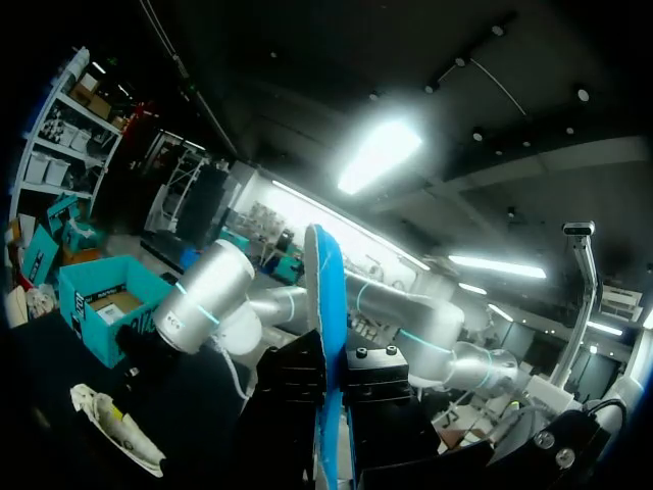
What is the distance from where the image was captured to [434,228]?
16.328 feet

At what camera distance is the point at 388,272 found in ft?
20.83

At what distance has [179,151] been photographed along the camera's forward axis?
3.31 metres

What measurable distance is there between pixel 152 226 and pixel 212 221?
9.198 ft

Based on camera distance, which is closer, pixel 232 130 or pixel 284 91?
pixel 284 91

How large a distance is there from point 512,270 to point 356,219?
419.2 cm

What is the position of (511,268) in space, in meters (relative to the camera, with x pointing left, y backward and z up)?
(-3.090, -2.779, -0.299)

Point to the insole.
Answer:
[327,307]

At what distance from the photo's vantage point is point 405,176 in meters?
3.64

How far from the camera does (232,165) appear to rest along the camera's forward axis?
5.89 metres

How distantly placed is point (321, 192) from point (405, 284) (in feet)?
12.29

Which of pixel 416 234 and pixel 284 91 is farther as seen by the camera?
pixel 416 234

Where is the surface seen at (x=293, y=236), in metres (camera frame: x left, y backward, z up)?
(1.136, -6.108, 0.440)

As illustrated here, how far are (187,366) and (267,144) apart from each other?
17.532ft

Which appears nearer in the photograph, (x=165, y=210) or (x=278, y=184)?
(x=165, y=210)

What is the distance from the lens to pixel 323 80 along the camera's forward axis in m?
2.11

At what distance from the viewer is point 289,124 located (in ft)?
11.69

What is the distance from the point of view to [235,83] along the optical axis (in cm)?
250.9
